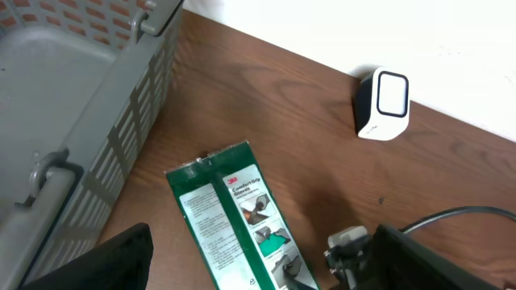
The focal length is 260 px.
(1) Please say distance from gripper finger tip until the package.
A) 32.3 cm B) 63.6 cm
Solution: A) 32.3 cm
